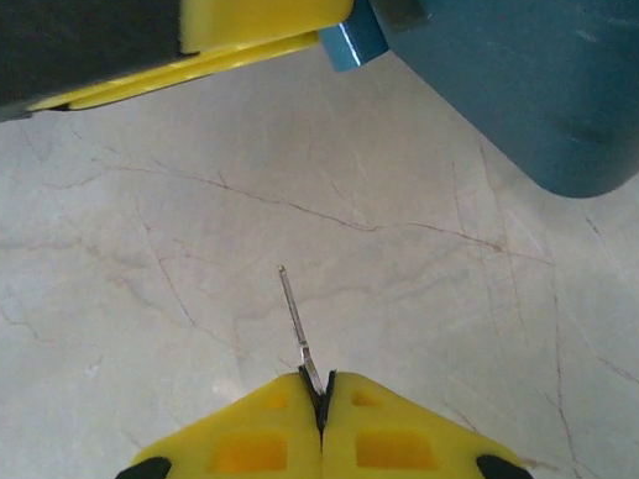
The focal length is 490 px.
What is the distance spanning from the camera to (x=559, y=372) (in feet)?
0.40

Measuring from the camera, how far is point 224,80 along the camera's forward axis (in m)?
0.18

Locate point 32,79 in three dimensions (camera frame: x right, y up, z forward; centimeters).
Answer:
(-4.1, 2.3, 6.8)

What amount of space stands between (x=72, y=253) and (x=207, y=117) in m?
0.09

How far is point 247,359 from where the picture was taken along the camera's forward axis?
0.16m

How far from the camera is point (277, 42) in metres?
0.10

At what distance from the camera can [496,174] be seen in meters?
0.14

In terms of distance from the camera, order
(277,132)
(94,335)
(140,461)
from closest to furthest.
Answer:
(140,461), (277,132), (94,335)

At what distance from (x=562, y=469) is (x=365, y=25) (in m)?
0.11

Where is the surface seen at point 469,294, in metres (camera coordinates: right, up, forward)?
(0.041, -0.015, 0.134)

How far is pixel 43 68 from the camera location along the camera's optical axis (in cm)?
6.8

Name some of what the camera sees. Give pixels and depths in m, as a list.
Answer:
- slim key [294,316]: 0.153 m

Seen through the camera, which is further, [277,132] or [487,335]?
[277,132]

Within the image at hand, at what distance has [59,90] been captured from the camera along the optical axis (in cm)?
6.9

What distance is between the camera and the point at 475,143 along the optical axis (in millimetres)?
139

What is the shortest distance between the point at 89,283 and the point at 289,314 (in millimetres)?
97

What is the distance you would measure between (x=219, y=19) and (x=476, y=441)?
0.235ft

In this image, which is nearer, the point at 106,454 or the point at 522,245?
the point at 522,245
